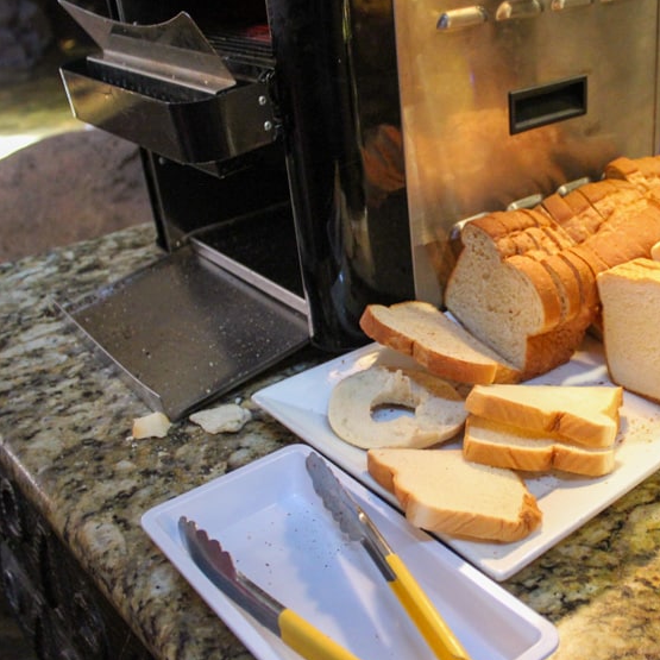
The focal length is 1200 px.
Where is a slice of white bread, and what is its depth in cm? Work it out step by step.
Position in the image: (457, 494)
Opposite edges: (368, 463), (540, 522)
Size in the image = √((540 - 368)² + (522 - 463)²) = 182 px
Physical size ≈ 12.2 cm
Distance from the camera = focal length × physical size / size in the image = 1200 × 12.2 / 182 = 80.4 cm
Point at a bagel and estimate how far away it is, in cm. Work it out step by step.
Position in the image: (397, 393)
Opposite edges: (328, 407), (466, 412)
Size in the image = √((466 - 328)² + (412 - 407)²) = 138 px
Physical size ≈ 10.5 cm
Distance from the camera = focal length × physical size / size in the image = 1200 × 10.5 / 138 = 91.3 cm
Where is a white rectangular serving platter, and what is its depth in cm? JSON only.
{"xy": [552, 490], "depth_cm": 83.8}
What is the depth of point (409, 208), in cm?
100.6
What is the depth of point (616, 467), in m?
0.853
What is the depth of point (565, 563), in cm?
80.7
